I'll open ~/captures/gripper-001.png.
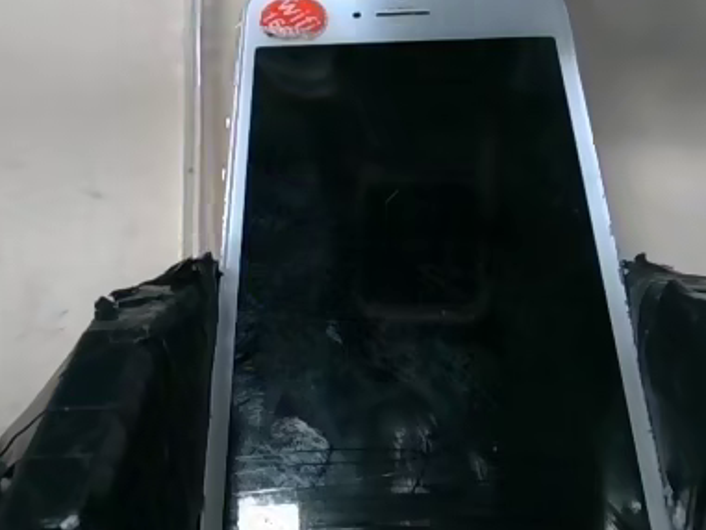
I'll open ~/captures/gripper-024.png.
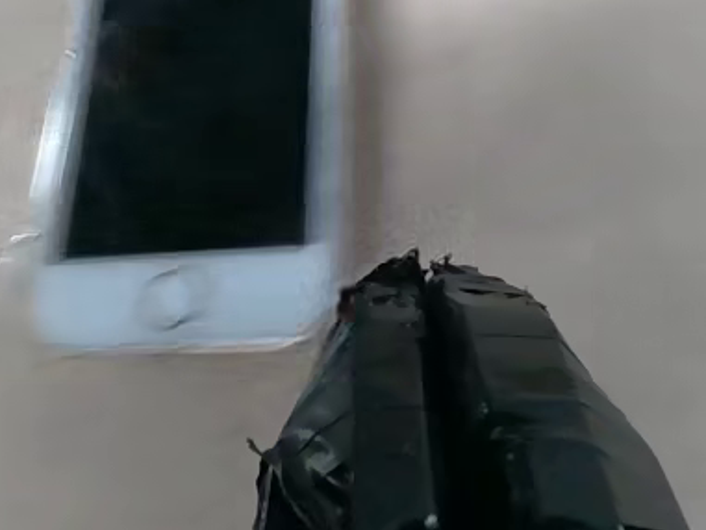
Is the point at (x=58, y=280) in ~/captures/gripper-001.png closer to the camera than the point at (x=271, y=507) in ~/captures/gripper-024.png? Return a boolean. false
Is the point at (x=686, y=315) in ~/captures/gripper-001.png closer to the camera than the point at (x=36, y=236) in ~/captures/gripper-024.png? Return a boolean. true
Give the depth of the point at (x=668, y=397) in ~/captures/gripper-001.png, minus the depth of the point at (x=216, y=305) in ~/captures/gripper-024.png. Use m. -0.04
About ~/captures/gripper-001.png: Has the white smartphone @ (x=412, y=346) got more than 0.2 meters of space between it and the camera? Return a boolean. false
